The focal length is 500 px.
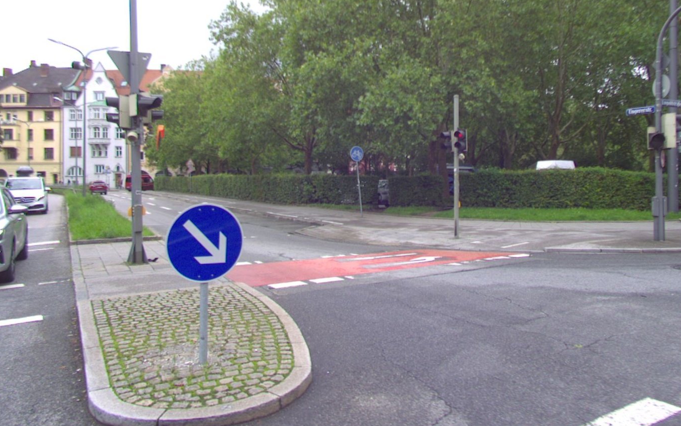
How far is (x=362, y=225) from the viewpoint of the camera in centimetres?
1832

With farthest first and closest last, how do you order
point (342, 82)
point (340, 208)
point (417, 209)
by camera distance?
point (340, 208)
point (417, 209)
point (342, 82)

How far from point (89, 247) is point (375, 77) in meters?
13.5

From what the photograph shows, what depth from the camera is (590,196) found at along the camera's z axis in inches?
825

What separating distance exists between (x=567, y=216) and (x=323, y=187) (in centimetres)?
1376

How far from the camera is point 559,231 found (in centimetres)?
1482

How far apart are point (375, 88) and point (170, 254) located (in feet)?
31.2

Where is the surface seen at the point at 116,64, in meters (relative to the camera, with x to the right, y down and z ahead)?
(-4.05, -2.62, 9.12)

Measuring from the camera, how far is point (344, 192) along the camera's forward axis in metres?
27.0

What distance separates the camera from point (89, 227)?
13594 mm

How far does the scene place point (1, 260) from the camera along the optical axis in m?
8.00

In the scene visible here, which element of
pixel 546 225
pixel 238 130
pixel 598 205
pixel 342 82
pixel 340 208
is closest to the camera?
pixel 546 225

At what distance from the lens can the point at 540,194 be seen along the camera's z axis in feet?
71.3

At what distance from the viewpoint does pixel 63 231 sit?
1709 cm

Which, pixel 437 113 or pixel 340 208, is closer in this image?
pixel 437 113

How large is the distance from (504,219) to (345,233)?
20.1 ft

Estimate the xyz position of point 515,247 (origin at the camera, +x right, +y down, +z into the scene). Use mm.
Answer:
(4224, 817, 11925)

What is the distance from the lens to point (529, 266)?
9.40 meters

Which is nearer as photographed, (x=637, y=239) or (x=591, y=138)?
(x=637, y=239)

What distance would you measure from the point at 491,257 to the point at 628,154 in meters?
41.4

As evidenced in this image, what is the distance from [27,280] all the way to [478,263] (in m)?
7.90

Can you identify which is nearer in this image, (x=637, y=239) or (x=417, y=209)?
(x=637, y=239)

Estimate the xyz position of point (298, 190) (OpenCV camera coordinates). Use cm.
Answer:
(-253, -134, 3064)
